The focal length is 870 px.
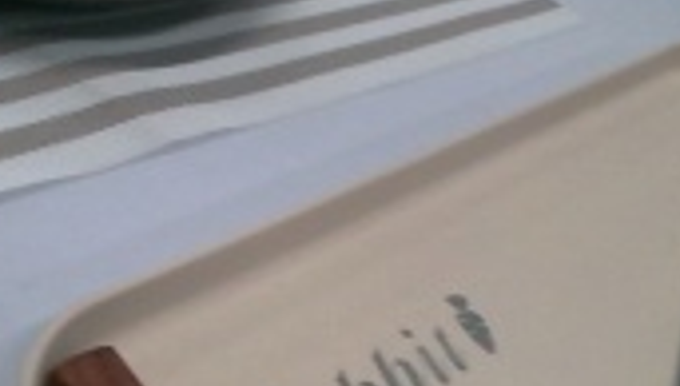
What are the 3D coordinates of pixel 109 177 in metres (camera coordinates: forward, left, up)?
(0.235, 0.064, 0.004)

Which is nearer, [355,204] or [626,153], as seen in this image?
[355,204]

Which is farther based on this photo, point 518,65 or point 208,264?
point 518,65

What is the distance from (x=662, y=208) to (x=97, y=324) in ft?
0.69

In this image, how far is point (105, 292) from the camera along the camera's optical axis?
7.18 inches

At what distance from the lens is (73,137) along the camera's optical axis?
0.796 ft

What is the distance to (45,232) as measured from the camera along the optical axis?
0.690 ft

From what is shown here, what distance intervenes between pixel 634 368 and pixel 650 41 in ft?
0.81

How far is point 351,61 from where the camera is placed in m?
0.34

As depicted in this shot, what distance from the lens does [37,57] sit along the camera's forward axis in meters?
0.27

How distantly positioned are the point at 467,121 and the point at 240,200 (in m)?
0.11

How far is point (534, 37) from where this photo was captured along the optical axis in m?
0.41

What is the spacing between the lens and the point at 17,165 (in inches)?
8.89

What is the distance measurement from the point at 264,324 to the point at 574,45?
262 millimetres

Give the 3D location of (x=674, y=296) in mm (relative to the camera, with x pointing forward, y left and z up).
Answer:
(275, -99, -32)

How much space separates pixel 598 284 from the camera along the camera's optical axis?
26.7 centimetres

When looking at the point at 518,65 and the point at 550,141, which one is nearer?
the point at 550,141

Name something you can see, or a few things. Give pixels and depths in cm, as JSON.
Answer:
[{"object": "tray", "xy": [646, 196], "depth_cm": 31.9}]
